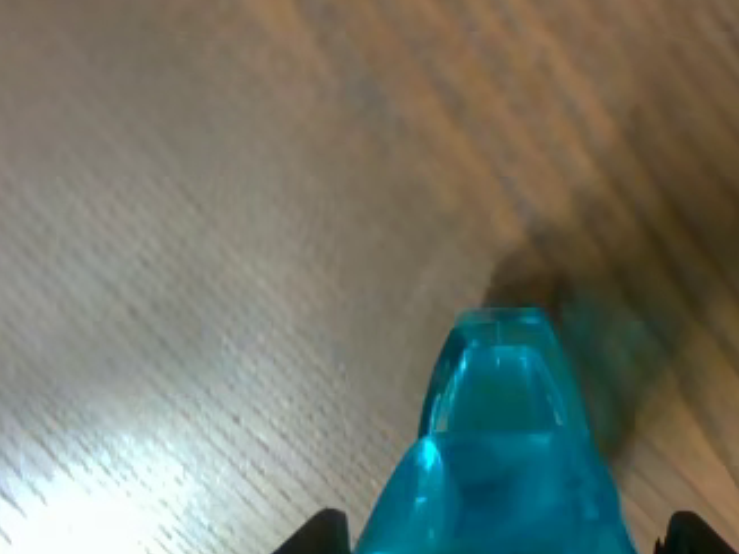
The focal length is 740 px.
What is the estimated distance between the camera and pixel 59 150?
21.2 cm

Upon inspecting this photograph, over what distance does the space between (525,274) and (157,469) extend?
0.12 m

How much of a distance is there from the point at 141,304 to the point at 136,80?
60 millimetres

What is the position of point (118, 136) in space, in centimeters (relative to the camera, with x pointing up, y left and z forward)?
(3.7, 6.5, 21.0)

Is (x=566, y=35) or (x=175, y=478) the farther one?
(x=175, y=478)

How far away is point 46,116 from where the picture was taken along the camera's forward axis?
0.21 m

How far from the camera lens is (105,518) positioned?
0.726 ft

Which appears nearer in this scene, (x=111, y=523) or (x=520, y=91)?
(x=520, y=91)

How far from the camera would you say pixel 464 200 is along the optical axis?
0.20 meters

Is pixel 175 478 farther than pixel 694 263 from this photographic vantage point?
Yes

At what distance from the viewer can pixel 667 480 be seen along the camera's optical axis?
202mm

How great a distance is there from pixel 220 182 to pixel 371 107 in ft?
0.15

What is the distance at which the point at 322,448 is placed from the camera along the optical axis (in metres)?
0.21

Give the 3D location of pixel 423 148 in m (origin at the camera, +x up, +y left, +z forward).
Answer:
(0.035, -0.015, 0.201)

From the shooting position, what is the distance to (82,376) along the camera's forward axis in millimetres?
218

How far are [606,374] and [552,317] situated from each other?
0.02 meters

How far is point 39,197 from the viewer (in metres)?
0.21

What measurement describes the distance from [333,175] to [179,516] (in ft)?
0.35

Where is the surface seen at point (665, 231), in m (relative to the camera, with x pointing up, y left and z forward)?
(0.013, -0.083, 0.195)

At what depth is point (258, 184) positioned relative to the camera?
0.679 feet

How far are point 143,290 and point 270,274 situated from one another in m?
0.04
